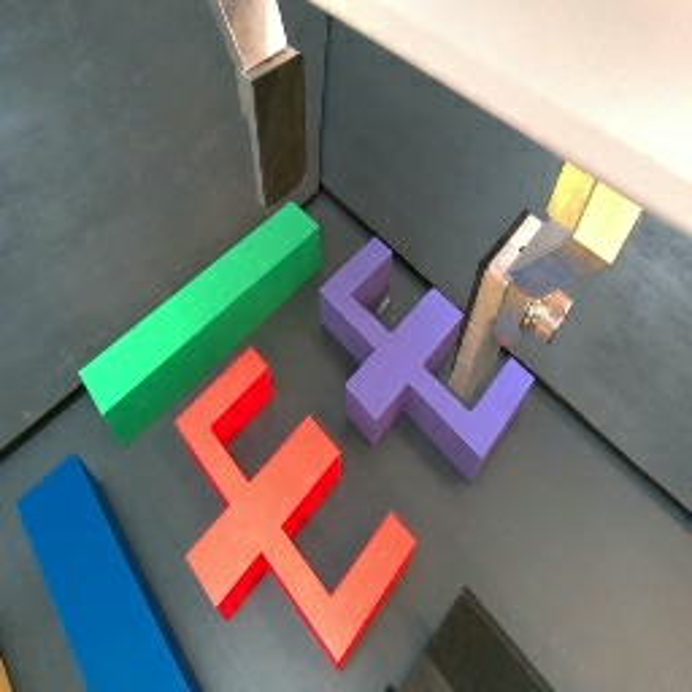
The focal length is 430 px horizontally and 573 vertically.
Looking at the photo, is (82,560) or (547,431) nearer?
(82,560)

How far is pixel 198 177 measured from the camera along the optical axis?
0.342 meters

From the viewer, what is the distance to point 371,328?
12.74 inches

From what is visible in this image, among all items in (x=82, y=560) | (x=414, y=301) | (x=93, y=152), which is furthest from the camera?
(x=414, y=301)

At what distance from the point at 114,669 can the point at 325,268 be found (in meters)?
0.273

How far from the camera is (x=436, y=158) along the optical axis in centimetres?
34.4

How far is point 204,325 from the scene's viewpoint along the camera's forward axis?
315mm

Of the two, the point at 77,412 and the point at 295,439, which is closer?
the point at 295,439

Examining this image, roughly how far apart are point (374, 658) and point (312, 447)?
102 mm

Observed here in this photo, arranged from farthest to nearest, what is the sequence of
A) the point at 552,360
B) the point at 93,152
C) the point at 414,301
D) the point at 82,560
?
1. the point at 414,301
2. the point at 552,360
3. the point at 93,152
4. the point at 82,560

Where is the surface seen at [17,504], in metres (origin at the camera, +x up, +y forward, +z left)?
(-0.070, 0.253, 0.193)

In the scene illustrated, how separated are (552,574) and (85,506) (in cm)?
29.4

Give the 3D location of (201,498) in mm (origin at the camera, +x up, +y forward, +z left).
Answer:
(-78, 293, 95)

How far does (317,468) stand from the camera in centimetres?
27.1

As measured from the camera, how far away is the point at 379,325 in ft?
1.065

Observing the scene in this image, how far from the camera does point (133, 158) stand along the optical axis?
0.296 metres

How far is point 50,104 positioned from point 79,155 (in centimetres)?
2.8

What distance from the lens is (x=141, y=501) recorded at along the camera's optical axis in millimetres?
292

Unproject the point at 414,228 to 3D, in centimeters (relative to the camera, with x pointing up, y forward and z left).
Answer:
(8.1, 37.7, -6.9)

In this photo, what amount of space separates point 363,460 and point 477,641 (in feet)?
0.373

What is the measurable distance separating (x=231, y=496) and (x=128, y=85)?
0.209 metres

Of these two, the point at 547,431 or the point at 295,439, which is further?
the point at 547,431

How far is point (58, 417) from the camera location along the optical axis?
12.65 inches
